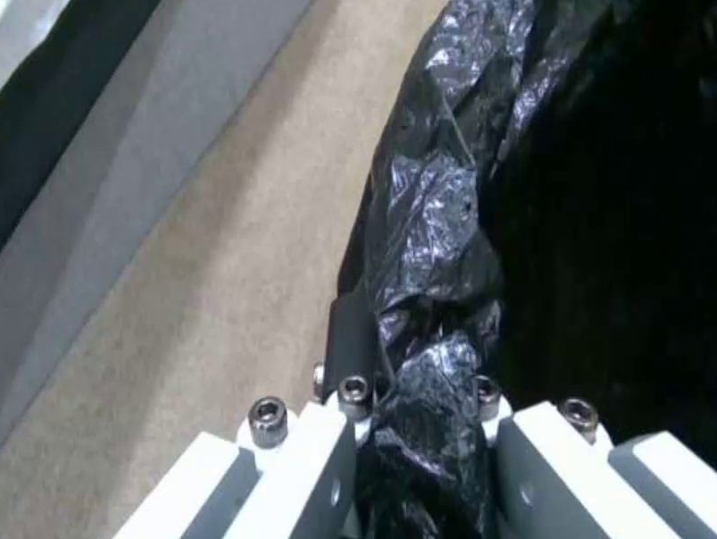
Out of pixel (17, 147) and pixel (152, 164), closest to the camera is pixel (17, 147).
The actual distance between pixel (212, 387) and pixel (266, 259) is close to 13 centimetres.
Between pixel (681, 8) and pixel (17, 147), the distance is 38 centimetres.
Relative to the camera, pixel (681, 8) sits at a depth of 16 centimetres.
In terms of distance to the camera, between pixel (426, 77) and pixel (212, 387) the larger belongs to pixel (212, 387).
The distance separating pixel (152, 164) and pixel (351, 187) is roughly 24 centimetres.
